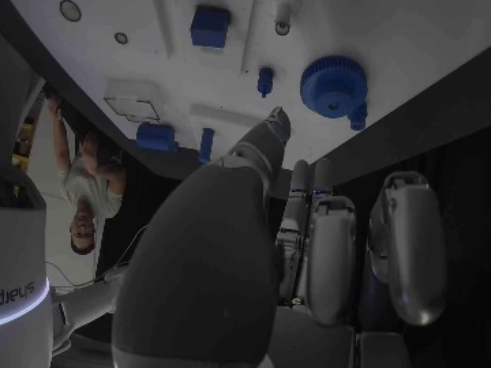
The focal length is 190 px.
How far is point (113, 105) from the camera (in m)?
0.182
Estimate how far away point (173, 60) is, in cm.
14.8
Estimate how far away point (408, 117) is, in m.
0.166
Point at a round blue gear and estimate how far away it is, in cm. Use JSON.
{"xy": [334, 86], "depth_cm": 13.4}
